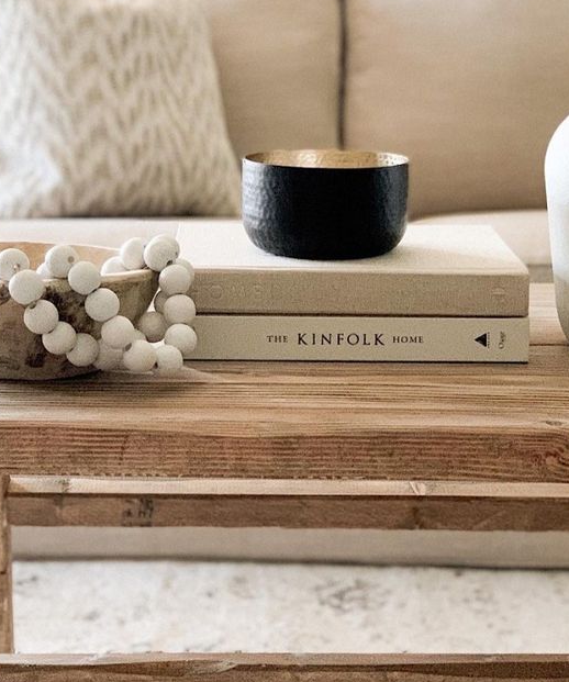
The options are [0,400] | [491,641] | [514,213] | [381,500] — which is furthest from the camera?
[514,213]

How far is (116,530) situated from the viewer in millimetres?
1620

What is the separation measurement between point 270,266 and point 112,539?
0.80 metres

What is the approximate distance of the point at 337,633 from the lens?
1478 millimetres

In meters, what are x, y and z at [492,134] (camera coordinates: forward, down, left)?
(2.01, -0.34, -0.34)

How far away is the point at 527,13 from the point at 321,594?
3.42 feet

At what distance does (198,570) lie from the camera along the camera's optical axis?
5.42ft

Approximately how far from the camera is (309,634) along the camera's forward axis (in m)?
1.47

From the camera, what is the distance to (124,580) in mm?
1616

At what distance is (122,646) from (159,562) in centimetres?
24

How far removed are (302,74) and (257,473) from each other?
4.54ft

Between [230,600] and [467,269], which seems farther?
[230,600]

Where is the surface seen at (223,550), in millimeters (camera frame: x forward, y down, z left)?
(1645, 281, 82)

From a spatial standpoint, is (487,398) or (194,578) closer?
(487,398)

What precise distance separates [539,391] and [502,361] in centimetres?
7

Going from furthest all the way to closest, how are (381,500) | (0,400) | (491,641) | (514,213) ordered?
(514,213)
(491,641)
(381,500)
(0,400)

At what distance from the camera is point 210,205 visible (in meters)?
1.89

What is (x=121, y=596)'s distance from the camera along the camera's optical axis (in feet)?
5.14

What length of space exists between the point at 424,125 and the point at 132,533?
85cm

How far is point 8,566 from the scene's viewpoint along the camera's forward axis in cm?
124

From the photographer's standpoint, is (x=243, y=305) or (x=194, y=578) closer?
(x=243, y=305)

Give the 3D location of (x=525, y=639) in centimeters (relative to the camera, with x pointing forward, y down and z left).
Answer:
(147, 35, -28)

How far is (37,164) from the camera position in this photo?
183cm
